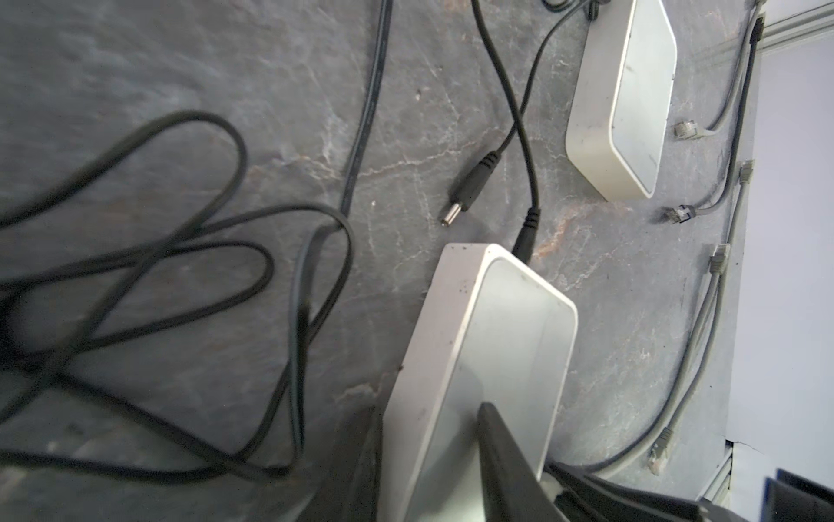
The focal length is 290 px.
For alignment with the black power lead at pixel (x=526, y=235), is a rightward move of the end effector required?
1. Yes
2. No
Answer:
1
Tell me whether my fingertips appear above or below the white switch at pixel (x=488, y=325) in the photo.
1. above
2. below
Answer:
2
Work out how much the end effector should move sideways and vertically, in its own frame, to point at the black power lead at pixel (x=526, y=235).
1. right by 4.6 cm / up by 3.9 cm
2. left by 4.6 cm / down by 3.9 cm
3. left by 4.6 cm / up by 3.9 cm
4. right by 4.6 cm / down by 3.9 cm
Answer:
1
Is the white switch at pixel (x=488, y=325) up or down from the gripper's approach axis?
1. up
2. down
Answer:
1
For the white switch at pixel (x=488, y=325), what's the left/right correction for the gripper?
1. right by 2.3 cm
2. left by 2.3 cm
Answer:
1
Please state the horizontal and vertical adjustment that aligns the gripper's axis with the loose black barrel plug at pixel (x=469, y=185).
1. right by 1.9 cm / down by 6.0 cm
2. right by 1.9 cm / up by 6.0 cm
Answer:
2
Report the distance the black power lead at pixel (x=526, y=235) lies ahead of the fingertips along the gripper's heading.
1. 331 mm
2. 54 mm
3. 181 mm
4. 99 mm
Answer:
2
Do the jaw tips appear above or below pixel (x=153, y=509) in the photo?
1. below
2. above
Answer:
2
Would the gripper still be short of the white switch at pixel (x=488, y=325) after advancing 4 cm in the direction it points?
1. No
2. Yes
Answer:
1
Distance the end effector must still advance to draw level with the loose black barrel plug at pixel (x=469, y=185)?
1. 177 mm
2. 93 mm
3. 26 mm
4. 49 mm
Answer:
4
